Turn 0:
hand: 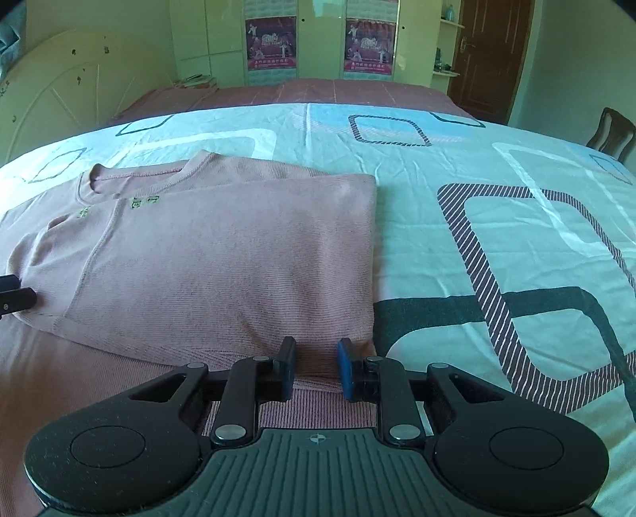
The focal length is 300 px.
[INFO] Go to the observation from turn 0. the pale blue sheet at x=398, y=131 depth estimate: 0.373 m
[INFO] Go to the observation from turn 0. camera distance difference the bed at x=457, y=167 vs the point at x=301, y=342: 0.154 m
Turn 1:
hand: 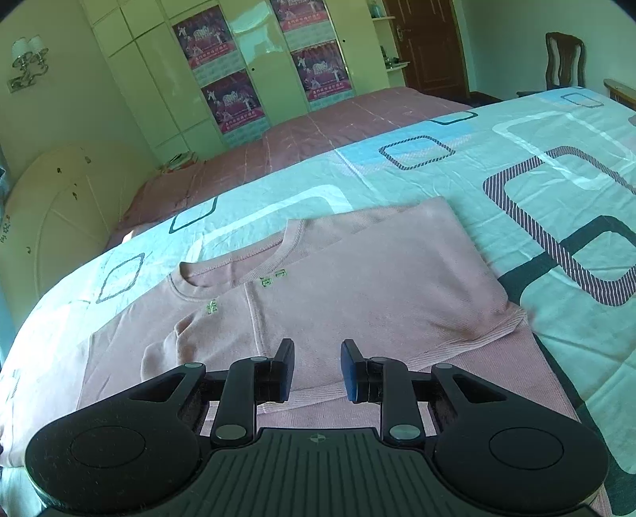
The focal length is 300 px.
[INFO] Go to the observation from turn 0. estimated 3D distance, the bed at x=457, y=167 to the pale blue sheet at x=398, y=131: 0.109 m
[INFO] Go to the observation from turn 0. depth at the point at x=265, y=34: 1.677 m
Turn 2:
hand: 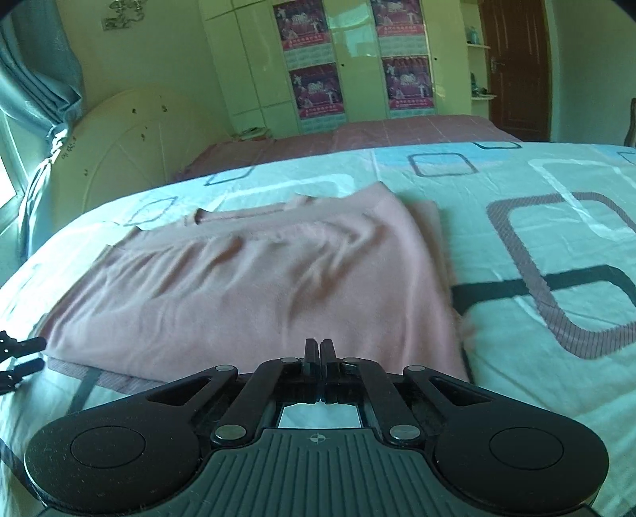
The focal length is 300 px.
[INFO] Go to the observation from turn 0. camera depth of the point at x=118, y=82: 1.140 m
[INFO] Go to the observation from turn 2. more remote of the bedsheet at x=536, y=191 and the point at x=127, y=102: The point at x=127, y=102
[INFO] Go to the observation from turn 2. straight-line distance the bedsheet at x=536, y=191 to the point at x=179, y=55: 2.241 m
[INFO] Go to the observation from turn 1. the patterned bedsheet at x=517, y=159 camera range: 0.357 m
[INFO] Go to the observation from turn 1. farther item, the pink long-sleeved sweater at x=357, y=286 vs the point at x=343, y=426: The pink long-sleeved sweater at x=357, y=286
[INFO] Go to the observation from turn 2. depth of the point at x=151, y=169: 1.351 m
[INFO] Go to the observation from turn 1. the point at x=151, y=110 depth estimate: 1.856 m
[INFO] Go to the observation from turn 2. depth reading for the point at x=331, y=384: 0.097 m
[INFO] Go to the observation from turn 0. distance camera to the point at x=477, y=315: 0.181 m
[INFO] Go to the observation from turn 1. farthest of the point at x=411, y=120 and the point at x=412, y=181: The point at x=411, y=120
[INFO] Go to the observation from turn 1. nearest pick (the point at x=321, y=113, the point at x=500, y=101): The point at x=321, y=113
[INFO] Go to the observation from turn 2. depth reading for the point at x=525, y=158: 0.419 m
